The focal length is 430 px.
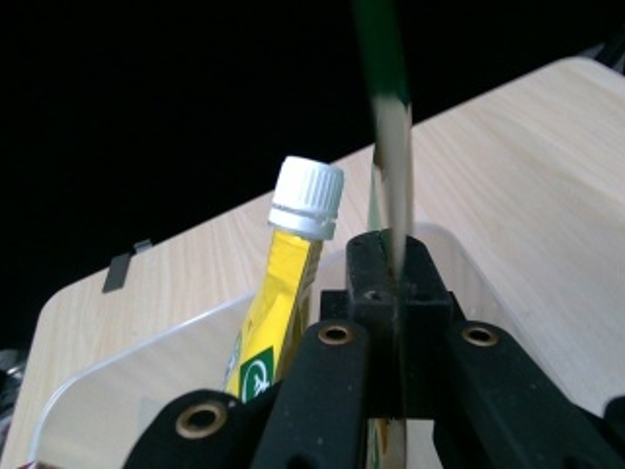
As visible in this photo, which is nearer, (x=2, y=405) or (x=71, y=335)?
(x=71, y=335)

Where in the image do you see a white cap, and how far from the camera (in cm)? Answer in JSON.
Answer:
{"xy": [311, 196], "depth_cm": 10.4}

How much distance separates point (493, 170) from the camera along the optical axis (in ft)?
1.151

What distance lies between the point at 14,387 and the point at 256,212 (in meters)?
1.264

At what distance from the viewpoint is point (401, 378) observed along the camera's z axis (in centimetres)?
7.6

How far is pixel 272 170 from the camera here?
962mm

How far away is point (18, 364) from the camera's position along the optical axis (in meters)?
1.325

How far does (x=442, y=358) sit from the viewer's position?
71 mm

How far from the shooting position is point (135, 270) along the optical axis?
43.1 centimetres

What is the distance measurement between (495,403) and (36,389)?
42.4cm

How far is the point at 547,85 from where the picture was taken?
0.397 m

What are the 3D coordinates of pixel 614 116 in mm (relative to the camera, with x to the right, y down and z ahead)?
(257, -101, 343)

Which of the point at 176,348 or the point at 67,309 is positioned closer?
the point at 176,348

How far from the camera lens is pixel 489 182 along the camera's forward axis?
1.130ft

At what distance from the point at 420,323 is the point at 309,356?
0.021 metres

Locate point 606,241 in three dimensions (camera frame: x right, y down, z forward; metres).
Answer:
(0.200, 0.005, 0.275)

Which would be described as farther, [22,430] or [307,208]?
[22,430]

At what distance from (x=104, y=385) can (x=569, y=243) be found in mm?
306
